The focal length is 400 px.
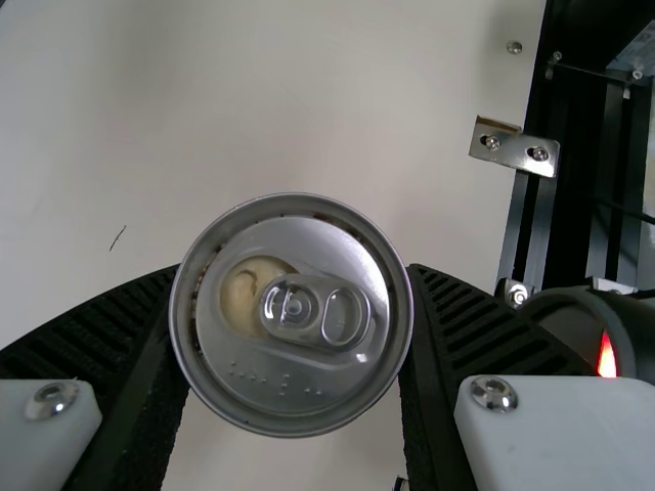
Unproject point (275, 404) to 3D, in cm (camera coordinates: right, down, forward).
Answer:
(-1.2, 3.9, 9.3)

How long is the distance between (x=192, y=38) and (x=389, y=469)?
371mm

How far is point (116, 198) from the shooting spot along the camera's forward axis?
304 millimetres

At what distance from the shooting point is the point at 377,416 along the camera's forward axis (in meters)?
0.263

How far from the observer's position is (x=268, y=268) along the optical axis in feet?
0.336

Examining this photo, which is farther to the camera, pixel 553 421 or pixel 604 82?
pixel 604 82

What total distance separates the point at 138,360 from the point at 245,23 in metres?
0.345

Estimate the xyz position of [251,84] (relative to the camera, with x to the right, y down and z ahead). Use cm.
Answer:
(-6.4, -12.9, 33.3)

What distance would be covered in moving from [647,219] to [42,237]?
1.517ft

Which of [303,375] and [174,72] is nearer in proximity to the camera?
[303,375]

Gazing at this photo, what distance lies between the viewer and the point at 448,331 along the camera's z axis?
94 millimetres

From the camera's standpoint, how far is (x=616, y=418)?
0.207 feet

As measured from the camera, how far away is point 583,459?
5.8 centimetres

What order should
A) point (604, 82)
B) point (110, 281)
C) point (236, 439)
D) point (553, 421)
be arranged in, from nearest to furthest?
point (553, 421) → point (236, 439) → point (110, 281) → point (604, 82)

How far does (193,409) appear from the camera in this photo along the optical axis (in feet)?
0.863

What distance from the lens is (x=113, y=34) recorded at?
34.6cm

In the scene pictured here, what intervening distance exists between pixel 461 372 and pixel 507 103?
31.1cm

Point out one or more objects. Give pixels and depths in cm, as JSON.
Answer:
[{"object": "purple can", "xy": [292, 317], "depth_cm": 9.6}]
